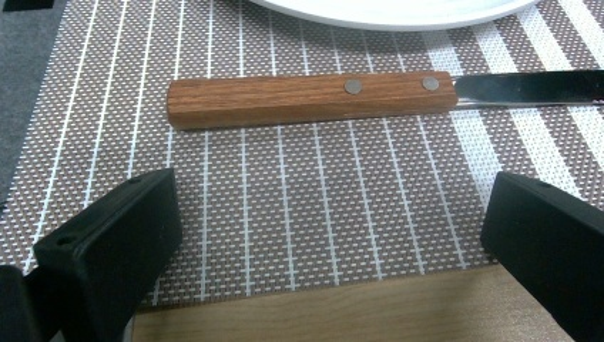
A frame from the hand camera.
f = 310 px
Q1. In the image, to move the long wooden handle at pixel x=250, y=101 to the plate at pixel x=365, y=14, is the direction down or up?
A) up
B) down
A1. A

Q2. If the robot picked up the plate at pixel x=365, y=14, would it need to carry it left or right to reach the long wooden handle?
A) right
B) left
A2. B

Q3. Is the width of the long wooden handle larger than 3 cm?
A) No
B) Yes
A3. A

